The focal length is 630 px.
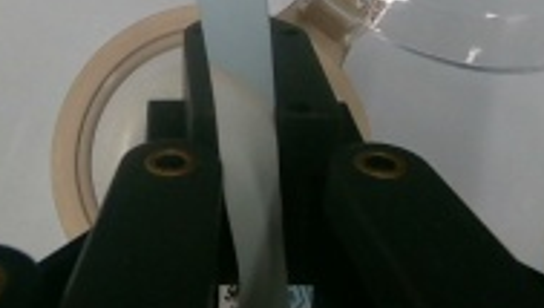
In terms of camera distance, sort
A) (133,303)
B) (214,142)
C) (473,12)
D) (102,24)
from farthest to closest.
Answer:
(102,24), (473,12), (214,142), (133,303)

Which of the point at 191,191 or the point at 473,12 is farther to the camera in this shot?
the point at 473,12

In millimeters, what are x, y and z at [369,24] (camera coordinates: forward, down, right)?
(145, -30, 22)

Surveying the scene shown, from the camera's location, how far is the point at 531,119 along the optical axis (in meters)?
0.268

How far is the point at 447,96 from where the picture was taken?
0.863 ft

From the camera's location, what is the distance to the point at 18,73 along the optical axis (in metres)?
0.237

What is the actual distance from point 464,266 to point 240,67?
4.4 centimetres

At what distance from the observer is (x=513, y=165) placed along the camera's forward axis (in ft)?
0.869

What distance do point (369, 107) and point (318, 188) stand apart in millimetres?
175

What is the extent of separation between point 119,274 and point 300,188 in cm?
3.5

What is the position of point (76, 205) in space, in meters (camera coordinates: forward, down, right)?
(0.148, 0.012, -0.047)

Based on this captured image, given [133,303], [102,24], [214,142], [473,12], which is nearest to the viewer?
[133,303]

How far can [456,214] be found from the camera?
0.238 ft

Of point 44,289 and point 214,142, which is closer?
point 44,289

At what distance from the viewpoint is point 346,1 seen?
0.146 metres

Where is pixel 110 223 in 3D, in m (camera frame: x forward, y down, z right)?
(0.068, 0.008, -0.018)

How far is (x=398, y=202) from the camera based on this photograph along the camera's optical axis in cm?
7.4

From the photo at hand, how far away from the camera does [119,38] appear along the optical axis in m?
0.152

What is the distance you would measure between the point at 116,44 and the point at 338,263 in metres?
0.097

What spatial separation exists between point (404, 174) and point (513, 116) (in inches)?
8.08

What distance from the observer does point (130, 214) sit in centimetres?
6.9

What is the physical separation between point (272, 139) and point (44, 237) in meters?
0.173

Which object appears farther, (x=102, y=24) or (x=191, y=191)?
(x=102, y=24)
